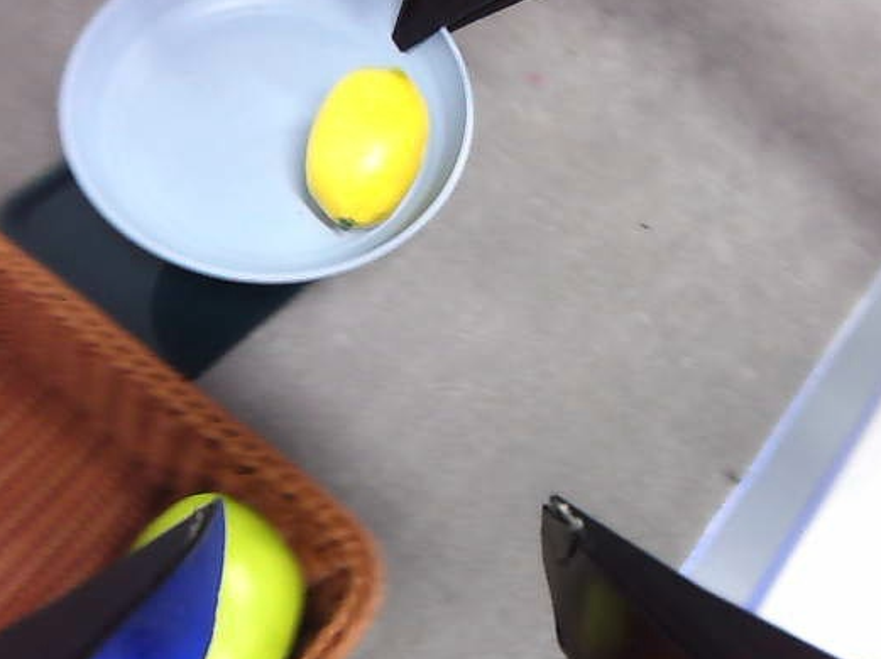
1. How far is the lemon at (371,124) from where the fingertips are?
~33.9 centimeters
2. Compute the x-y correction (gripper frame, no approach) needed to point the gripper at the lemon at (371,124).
0.9 centimeters left; 5.0 centimeters up
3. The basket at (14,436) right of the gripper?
No
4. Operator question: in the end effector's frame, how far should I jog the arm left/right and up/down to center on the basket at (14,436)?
19.1 centimeters left; 9.9 centimeters down
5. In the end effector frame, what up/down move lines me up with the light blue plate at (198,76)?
7.5 centimeters up
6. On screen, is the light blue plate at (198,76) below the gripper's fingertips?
No
